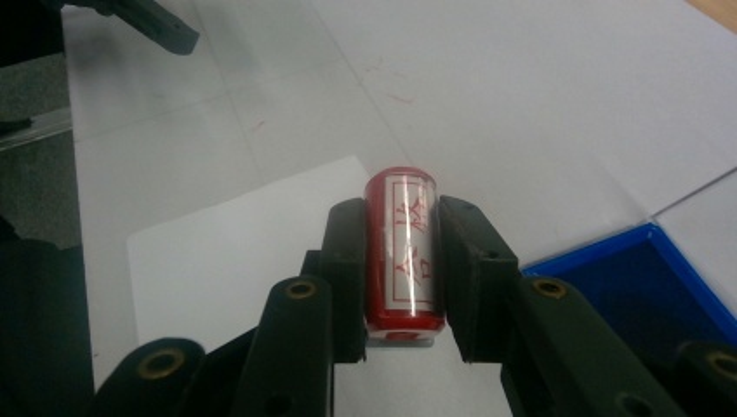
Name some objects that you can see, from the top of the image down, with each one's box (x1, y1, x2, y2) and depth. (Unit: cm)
white paper sheet: [129, 158, 368, 349], 20.5 cm
blue plastic tray: [523, 224, 737, 361], 18.9 cm

